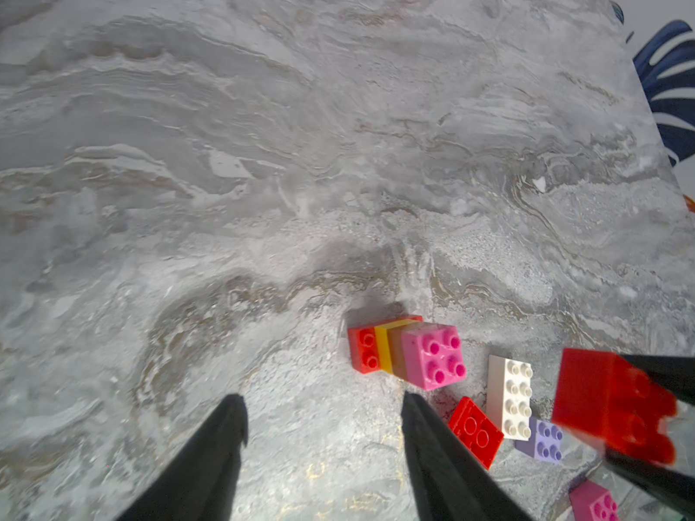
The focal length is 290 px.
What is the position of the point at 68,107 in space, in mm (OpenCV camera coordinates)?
(-199, -102, 187)

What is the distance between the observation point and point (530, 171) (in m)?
0.361

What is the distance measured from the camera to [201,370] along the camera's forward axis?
0.672 ft

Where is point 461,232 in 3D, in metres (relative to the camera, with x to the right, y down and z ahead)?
(0.116, -0.028, 0.310)

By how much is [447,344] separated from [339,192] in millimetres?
147

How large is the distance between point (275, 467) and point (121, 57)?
1.027 feet

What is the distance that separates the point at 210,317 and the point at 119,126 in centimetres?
14.9

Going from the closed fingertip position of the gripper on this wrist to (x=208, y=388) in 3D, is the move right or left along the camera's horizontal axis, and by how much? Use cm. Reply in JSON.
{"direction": "left", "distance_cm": 9.3}

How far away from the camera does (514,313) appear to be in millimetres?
325

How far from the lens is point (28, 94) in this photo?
0.585 ft

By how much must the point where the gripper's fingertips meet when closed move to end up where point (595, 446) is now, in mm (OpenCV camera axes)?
(128, 39, 60)

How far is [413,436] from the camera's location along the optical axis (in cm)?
9.6

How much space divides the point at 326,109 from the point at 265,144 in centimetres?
6.9

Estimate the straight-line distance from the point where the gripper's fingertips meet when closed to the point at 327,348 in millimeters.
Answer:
148

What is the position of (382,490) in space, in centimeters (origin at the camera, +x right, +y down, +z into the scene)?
(2.7, 17.6, 25.0)

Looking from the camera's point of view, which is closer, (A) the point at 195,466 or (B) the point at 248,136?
(A) the point at 195,466

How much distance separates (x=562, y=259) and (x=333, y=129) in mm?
303

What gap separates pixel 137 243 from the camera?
0.196 m

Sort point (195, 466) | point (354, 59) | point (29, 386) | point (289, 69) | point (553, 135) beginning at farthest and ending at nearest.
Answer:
point (553, 135) > point (354, 59) > point (289, 69) > point (29, 386) > point (195, 466)

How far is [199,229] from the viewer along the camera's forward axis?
0.213m

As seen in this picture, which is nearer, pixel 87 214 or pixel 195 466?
pixel 195 466

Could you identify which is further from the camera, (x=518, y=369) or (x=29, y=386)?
(x=518, y=369)

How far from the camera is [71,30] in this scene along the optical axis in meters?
0.192

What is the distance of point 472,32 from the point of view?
1.156 feet

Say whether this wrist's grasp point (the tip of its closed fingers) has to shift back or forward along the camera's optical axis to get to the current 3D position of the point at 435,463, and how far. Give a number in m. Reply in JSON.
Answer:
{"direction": "back", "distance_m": 0.019}

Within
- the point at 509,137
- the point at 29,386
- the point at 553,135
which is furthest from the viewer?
the point at 553,135

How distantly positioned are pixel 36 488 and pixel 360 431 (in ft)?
0.694
